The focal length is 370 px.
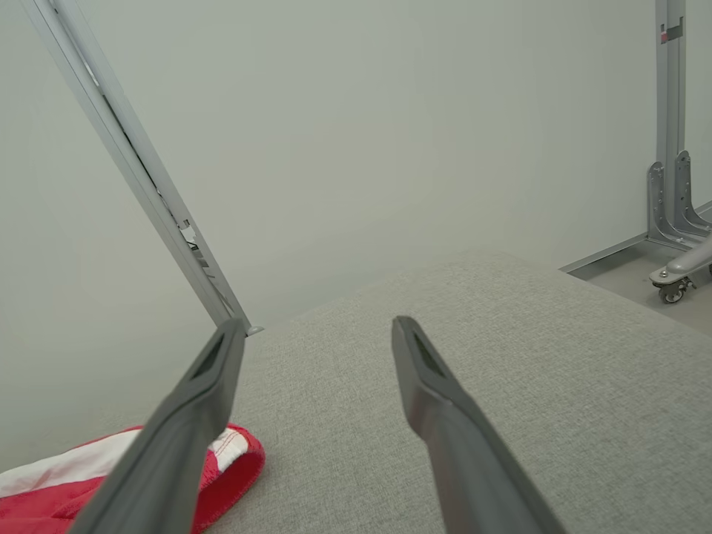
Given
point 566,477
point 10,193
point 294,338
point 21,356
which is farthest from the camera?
point 21,356

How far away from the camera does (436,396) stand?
3.21 inches

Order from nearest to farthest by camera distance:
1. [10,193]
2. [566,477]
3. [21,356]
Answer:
[566,477]
[10,193]
[21,356]

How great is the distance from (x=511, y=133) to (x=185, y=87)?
2.053ft

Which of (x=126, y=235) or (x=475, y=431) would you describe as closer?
(x=475, y=431)

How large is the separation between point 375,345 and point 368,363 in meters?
0.027

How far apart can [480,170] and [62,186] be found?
794mm

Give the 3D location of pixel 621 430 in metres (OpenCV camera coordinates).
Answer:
(0.147, 0.091, 0.217)

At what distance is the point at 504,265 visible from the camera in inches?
17.27

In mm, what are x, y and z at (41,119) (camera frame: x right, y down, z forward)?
(-522, -248, 538)

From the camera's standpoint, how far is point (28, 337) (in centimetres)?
63.3

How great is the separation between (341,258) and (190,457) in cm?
70.3

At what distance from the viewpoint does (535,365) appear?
10.97 inches

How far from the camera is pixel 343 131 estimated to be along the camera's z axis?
0.683 m

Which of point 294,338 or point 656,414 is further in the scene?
point 294,338

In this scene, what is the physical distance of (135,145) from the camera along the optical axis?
598mm

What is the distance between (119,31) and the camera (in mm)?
538

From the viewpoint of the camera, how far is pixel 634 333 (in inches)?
11.09

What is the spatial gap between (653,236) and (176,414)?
114.2 cm

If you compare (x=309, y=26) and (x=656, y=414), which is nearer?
(x=656, y=414)

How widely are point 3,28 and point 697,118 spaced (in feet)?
4.329

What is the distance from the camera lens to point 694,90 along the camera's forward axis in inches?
31.53

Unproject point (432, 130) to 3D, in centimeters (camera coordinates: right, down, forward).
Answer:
(14.5, -26.3, 72.4)
